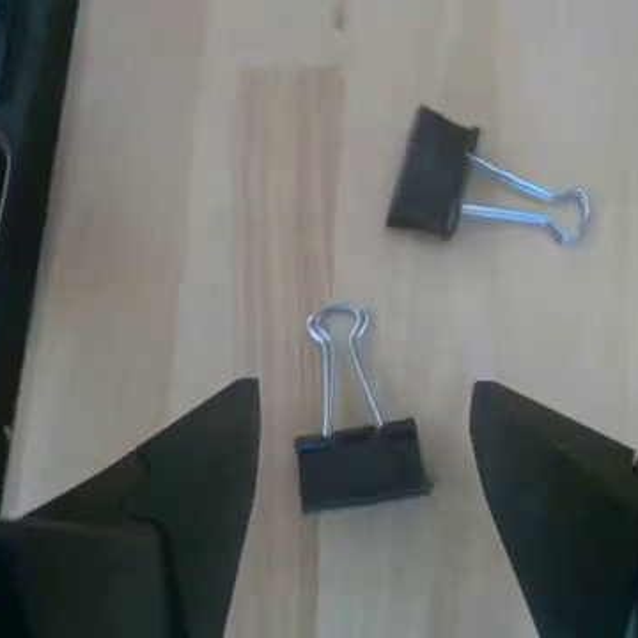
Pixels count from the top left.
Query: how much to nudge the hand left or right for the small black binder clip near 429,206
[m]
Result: right by 0.020 m
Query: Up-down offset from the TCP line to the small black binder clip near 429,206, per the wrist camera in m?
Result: up by 0.028 m
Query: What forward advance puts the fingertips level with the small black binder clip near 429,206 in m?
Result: 0.066 m
